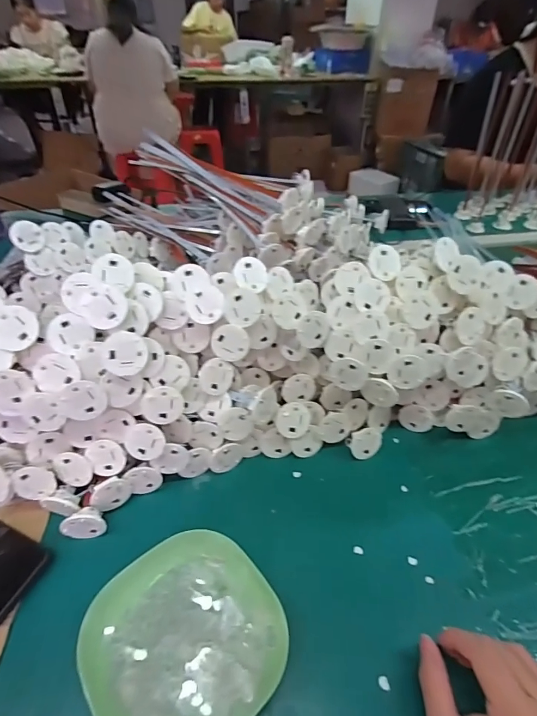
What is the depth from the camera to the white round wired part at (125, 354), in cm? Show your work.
Edges: (125, 331), (125, 377)
Physical size parallel to the image plane ≈ 4.1 cm
Size in the image = 377 − 331 = 46 px
Focal length ≈ 400 px
Depth = focal length × physical size / size in the image = 400 × 4.1 / 46 = 35.7 cm
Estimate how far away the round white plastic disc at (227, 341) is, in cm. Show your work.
Edges: (210, 343), (249, 343)
Physical size parallel to the image plane ≈ 4.0 cm
Size in the image = 249 − 210 = 39 px
Depth = focal length × physical size / size in the image = 400 × 4.0 / 39 = 41.0 cm
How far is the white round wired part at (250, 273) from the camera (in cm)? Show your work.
Edges: (253, 257), (253, 292)
Physical size parallel to the image plane ≈ 3.7 cm
Size in the image = 292 − 257 = 35 px
Depth = focal length × physical size / size in the image = 400 × 3.7 / 35 = 42.3 cm
